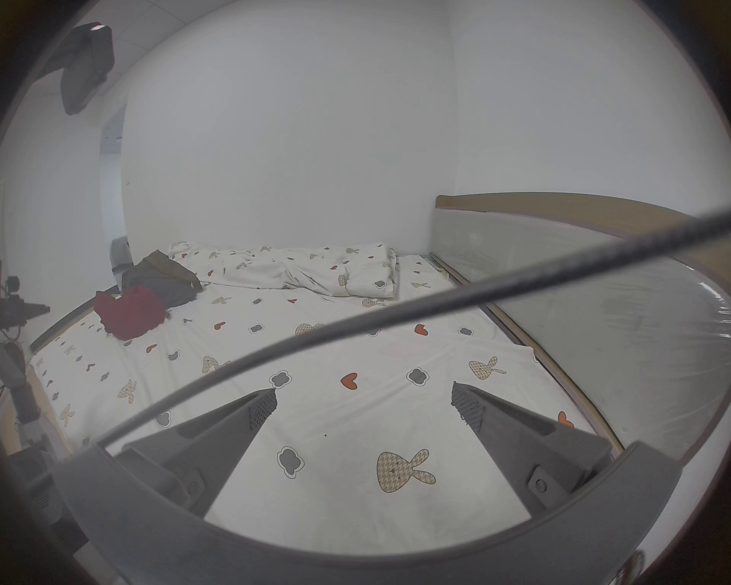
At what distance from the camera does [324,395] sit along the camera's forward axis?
34.4cm

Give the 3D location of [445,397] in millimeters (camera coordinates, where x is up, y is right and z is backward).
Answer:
(-198, 152, -333)

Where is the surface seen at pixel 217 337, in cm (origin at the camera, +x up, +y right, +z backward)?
(-12.9, -42.6, -48.3)

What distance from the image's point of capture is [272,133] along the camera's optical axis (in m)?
1.008

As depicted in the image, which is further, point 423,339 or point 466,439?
point 423,339

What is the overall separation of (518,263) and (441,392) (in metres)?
0.431

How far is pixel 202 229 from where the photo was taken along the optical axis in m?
1.238

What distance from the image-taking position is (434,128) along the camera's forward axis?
1.020m

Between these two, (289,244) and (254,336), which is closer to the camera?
(254,336)

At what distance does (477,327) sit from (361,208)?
1011mm

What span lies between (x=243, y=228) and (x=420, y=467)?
157.8 cm

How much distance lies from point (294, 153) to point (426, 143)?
86.0cm

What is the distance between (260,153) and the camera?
105.9 cm

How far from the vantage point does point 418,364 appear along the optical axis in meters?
0.417

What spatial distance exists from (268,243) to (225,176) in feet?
2.013

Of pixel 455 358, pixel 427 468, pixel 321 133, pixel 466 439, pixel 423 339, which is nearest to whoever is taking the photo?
pixel 427 468

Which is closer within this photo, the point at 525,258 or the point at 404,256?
the point at 525,258

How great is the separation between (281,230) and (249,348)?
102.8 centimetres

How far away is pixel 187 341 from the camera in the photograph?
17.66 inches

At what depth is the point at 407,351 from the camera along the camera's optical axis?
0.459 meters

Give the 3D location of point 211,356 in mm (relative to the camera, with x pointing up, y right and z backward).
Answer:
(-160, -389, -408)

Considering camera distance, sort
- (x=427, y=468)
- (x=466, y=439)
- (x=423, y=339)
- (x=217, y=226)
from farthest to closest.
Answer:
(x=217, y=226) > (x=423, y=339) > (x=466, y=439) > (x=427, y=468)

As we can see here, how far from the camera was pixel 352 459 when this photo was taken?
234 mm
